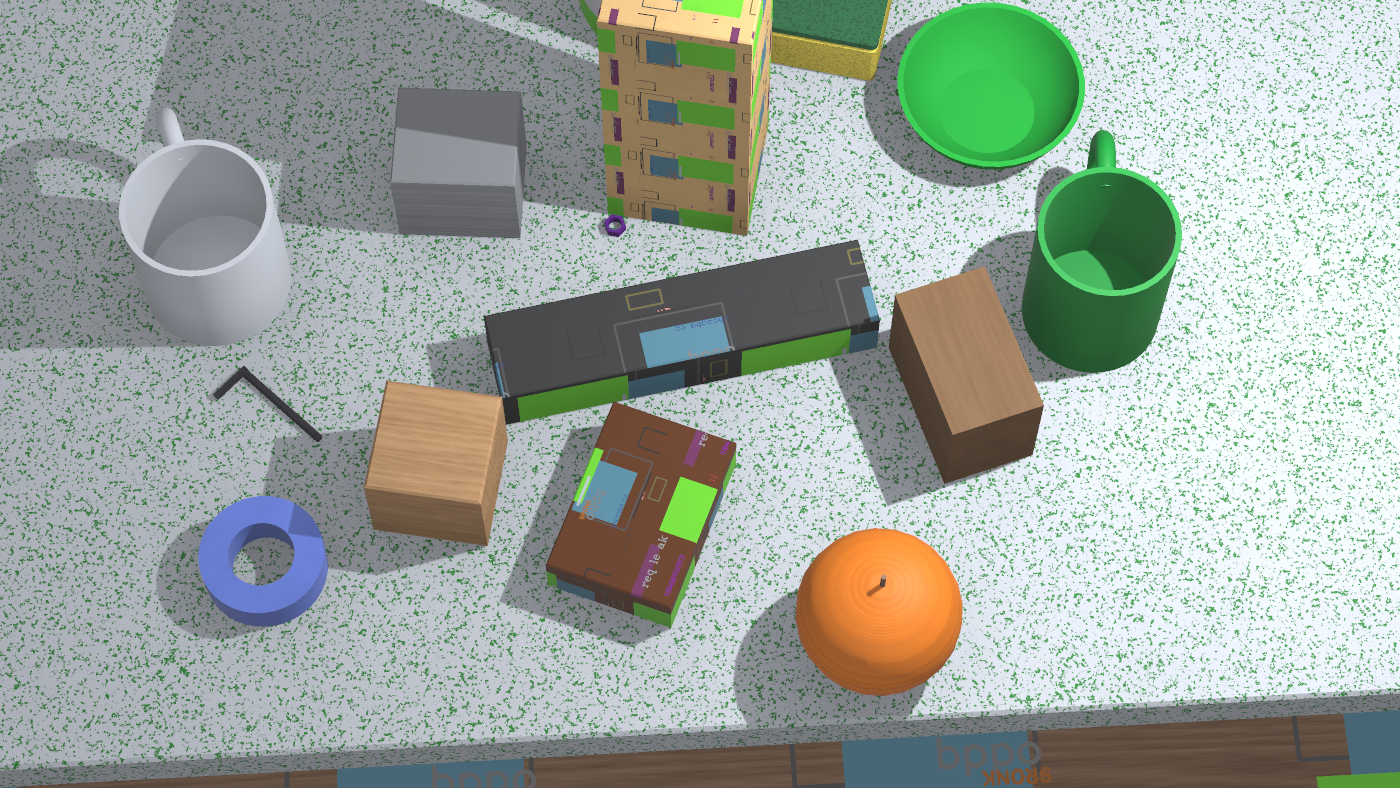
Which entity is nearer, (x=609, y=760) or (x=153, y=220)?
(x=153, y=220)

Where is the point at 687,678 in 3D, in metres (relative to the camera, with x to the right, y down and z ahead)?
(-0.006, 0.136, 1.596)

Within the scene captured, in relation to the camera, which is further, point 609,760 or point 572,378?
point 609,760

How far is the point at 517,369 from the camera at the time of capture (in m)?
1.62

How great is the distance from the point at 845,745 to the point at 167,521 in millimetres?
757

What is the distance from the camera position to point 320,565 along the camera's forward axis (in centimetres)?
159.9

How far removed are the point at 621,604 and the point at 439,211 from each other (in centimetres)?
22.2

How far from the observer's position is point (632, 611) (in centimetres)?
160.4

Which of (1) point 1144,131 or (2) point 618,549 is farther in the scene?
(1) point 1144,131

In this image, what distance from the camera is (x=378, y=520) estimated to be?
1613mm

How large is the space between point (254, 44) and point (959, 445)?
0.43 metres

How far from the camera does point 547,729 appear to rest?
158.6 cm

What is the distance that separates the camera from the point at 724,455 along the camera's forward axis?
5.287 ft

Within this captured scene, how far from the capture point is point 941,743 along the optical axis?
2272 millimetres

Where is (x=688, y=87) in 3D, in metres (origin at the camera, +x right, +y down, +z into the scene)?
(-0.005, -0.143, 1.560)

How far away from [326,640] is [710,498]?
7.72 inches

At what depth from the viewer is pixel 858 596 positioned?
5.043ft

